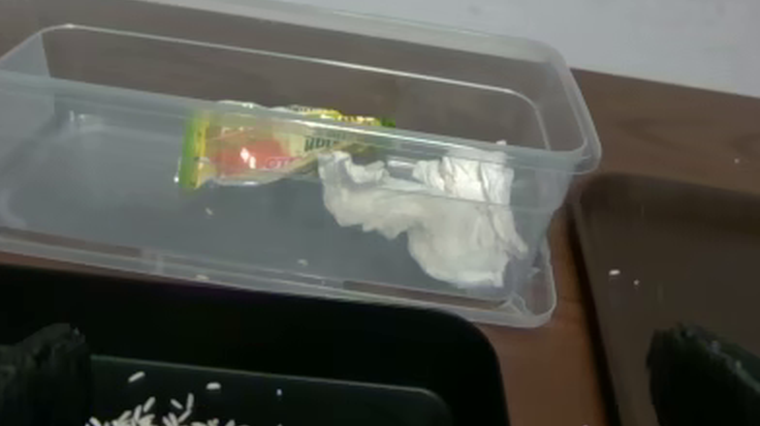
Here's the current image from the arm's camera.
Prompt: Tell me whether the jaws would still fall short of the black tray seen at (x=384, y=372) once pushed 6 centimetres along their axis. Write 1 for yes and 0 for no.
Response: 1

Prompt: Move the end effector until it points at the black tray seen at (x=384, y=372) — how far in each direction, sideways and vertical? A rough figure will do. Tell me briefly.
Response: It needs 1 centimetre to the right and 15 centimetres down.

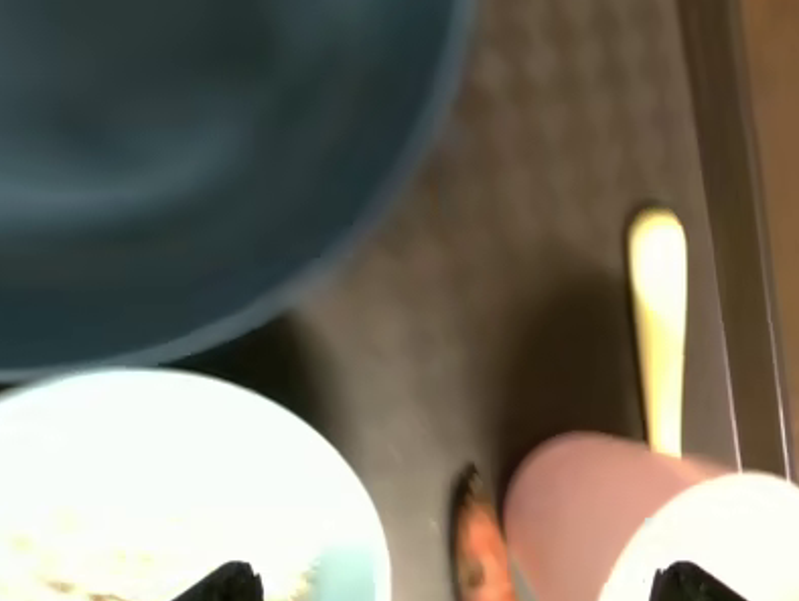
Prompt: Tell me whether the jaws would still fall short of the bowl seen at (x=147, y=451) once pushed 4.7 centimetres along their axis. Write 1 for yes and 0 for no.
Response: 1

